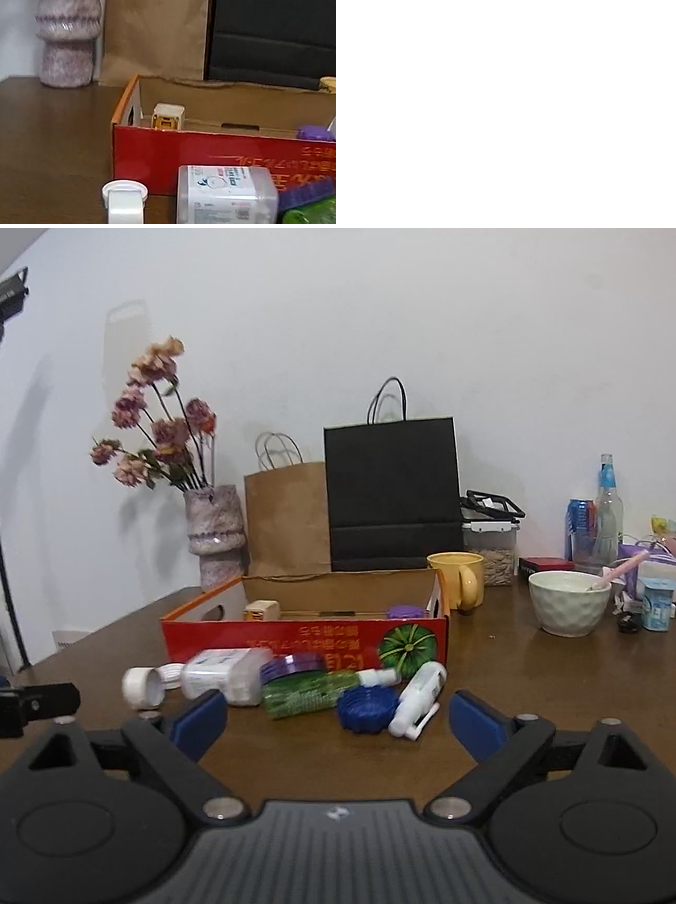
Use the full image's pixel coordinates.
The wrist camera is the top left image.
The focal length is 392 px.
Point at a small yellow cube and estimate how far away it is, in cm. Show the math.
Pixel: (168, 116)
Opposite edges: (151, 116), (184, 118)
Apparent size = √((184 - 151)² + (118 - 116)²) = 33 px
Physical size ≈ 4.4 cm
Depth = focal length × physical size / apparent size = 392 × 4.4 / 33 = 52.3 cm
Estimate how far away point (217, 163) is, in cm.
36.8
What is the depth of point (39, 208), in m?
0.340
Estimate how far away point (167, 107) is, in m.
0.545
